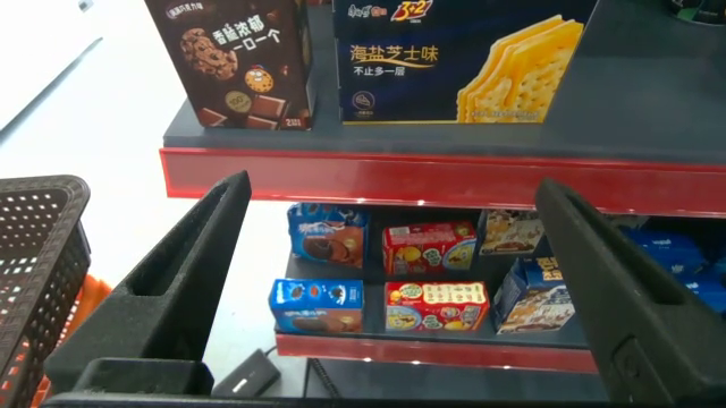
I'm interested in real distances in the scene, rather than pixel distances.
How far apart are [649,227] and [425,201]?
45.6 cm

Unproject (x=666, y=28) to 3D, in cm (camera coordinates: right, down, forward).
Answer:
(31.4, -18.7, 37.9)

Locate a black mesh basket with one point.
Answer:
(33,272)

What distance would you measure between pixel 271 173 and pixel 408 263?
0.38m

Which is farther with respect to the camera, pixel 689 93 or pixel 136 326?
pixel 689 93

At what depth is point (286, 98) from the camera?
268mm

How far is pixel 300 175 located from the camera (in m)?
0.29

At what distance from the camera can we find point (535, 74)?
257 millimetres

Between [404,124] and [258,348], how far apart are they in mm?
898

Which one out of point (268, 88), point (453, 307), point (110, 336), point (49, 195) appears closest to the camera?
point (110, 336)

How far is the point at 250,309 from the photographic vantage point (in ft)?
3.68

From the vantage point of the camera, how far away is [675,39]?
36.6 cm

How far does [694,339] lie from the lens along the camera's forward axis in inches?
2.78

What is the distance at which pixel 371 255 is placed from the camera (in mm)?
662

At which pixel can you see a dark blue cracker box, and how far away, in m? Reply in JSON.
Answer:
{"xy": [455, 57], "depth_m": 0.249}

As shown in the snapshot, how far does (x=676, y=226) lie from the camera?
54.9 cm

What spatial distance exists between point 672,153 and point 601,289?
24.9cm

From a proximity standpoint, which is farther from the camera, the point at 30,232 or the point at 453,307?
the point at 453,307

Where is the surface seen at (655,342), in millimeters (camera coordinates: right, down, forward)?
(59, 27, 74)

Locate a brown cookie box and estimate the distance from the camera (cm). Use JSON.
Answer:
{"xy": [233, 57], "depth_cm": 24.5}
